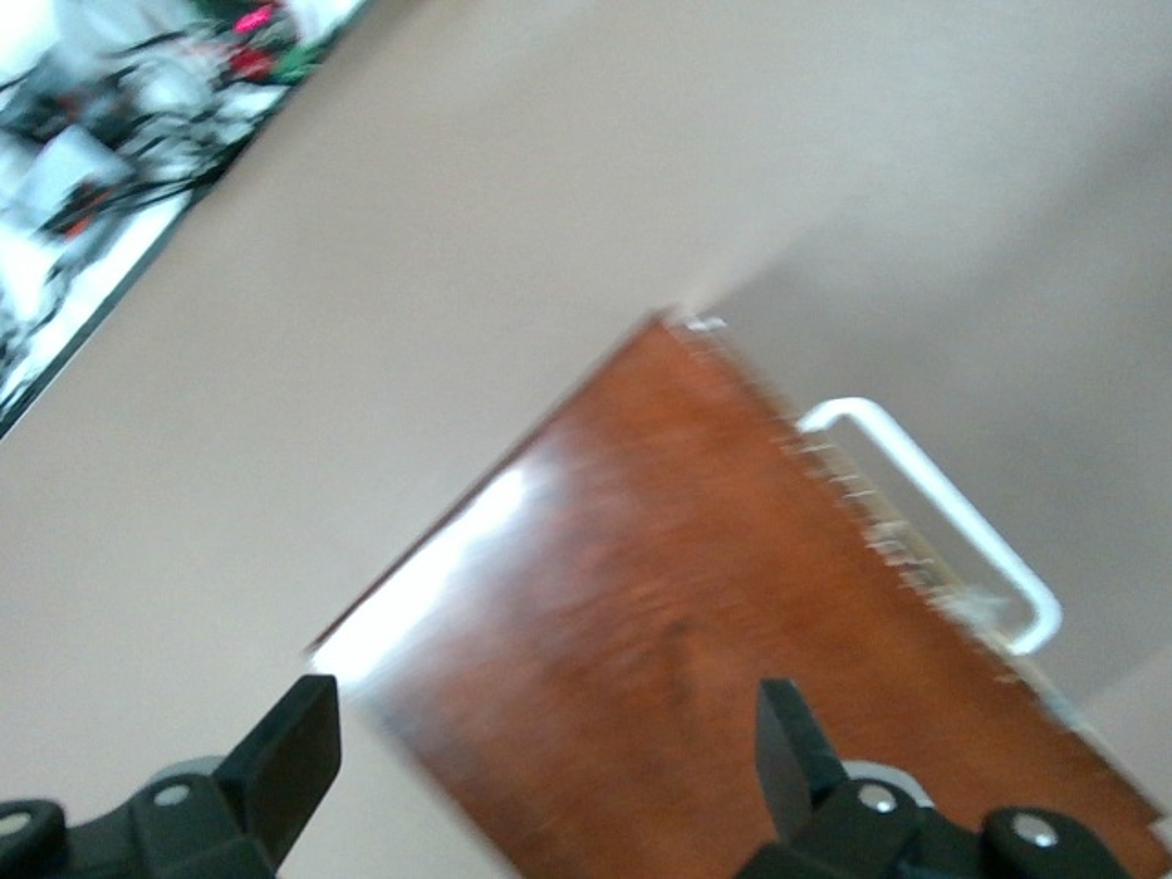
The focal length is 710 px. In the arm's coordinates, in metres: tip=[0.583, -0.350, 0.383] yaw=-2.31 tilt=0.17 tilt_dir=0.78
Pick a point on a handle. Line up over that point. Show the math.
Handle: pixel (872, 420)
Going straight down, the gripper lands at: (632, 548)
Error right in the image: about 0.153 m
Error up in the image: about 0.050 m
Image right, in the arm's axes = (cos(yaw), sin(yaw)) = (cos(-2.31), sin(-2.31)) = (-0.674, -0.739)
Image up, in the arm's axes = (-sin(yaw), cos(yaw)) = (0.739, -0.674)
Move = error right * image right + error up * image up = 0.153 * (-0.674, -0.739) + 0.050 * (0.739, -0.674) = (-0.066, -0.147) m
Goal = tip + move = (0.583, -0.350) + (-0.066, -0.147) = (0.517, -0.497) m
Distance to move = sqrt((-0.066)^2 + (-0.147)^2) = 0.161 m
Lined up before moving (within 0.02 m)? 0.161 >= 0.02, so no
